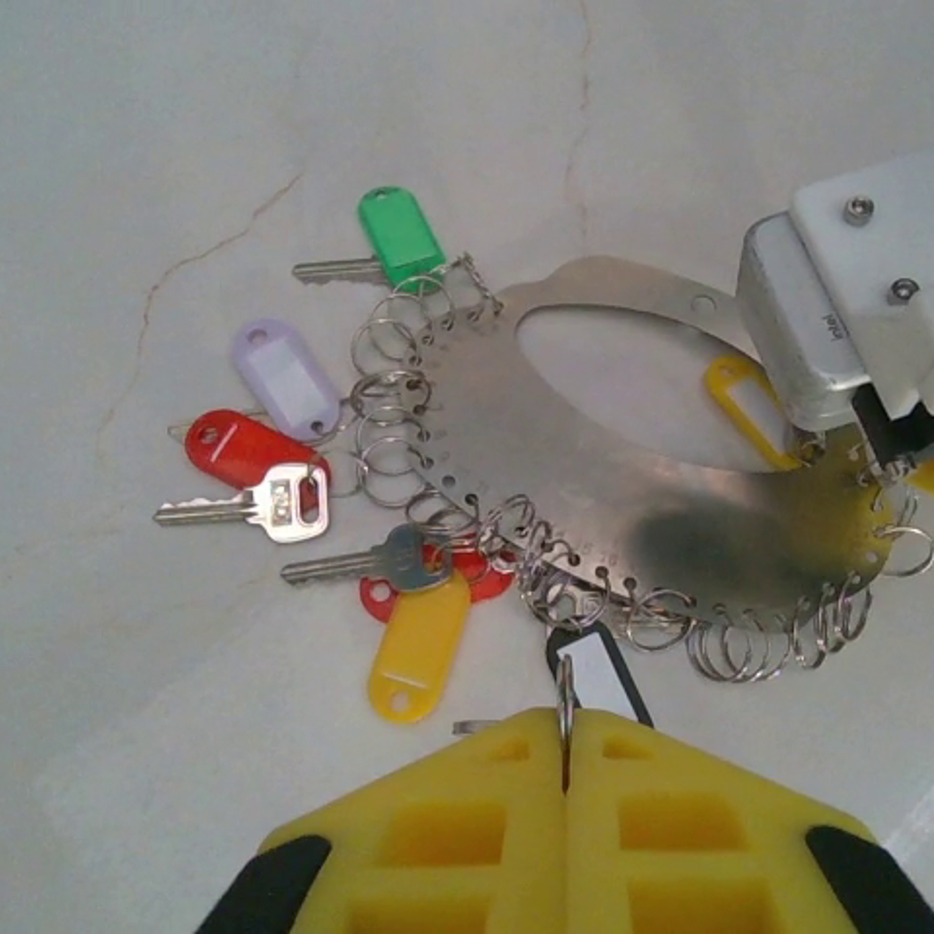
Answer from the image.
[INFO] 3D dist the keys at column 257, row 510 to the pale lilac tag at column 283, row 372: 5 centimetres
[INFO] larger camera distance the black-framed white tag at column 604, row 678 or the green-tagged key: the green-tagged key
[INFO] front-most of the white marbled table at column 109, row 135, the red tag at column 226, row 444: the red tag
